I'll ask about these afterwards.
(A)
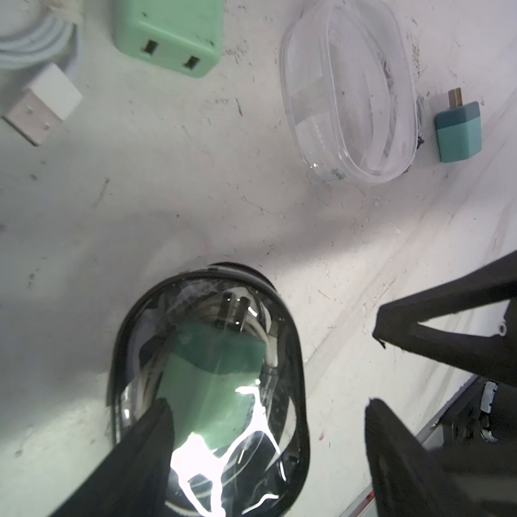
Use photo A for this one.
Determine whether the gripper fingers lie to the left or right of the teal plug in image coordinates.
left
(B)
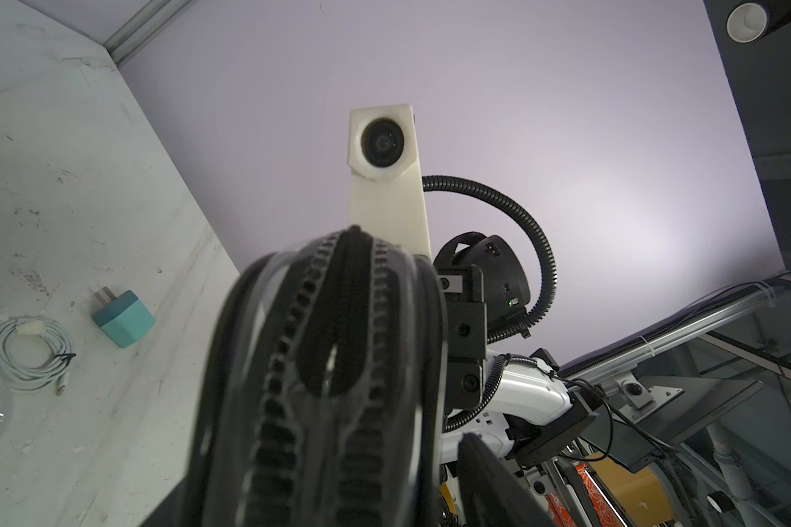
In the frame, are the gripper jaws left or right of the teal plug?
right
